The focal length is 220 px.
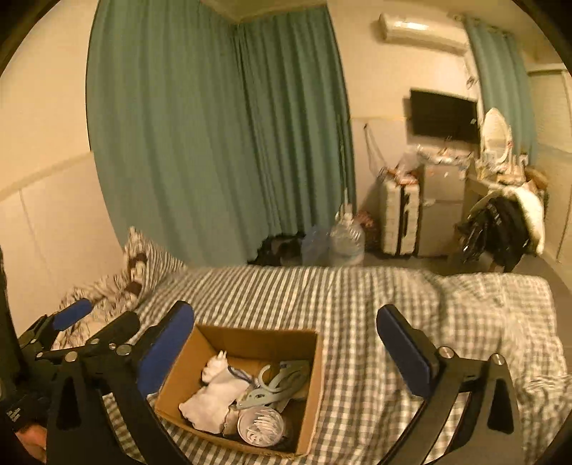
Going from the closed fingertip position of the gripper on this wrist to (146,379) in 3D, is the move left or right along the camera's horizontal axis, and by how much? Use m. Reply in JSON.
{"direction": "left", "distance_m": 0.053}

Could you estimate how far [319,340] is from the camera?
0.933 ft

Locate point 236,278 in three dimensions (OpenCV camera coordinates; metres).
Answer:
(-0.140, 0.111, 0.617)

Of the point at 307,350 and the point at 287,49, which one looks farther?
the point at 287,49

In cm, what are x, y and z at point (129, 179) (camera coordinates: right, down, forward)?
(-68.9, -26.7, 77.1)

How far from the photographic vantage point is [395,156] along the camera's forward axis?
1723mm

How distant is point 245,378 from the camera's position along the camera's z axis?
29.9cm

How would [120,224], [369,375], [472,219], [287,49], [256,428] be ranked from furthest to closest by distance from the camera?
[287,49] > [472,219] > [120,224] > [369,375] > [256,428]

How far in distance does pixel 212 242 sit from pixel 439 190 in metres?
1.717

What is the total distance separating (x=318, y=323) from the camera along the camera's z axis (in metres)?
0.425

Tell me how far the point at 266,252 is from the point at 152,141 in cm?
146.9

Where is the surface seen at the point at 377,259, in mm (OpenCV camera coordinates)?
(773, 164, 1750)

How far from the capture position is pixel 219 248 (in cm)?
144.6

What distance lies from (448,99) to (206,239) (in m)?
2.322

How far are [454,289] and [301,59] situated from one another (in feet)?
7.068

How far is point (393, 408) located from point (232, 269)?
583 millimetres

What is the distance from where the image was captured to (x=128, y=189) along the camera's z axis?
76.2 centimetres

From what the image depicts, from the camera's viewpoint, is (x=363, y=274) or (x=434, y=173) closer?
(x=363, y=274)

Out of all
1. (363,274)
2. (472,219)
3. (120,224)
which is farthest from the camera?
(472,219)

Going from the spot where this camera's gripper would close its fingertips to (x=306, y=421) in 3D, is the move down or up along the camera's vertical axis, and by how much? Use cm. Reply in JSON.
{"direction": "down", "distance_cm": 17.6}

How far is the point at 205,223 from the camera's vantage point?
1.305 m

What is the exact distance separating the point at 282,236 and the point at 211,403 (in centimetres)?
212.1

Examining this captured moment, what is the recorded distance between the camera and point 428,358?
60 mm

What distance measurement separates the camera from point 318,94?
171.9 cm

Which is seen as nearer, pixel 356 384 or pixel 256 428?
pixel 256 428

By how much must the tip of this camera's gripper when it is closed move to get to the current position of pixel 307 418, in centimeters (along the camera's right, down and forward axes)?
(2.5, 17.7, 6.9)

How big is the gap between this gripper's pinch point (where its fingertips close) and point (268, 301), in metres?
0.396
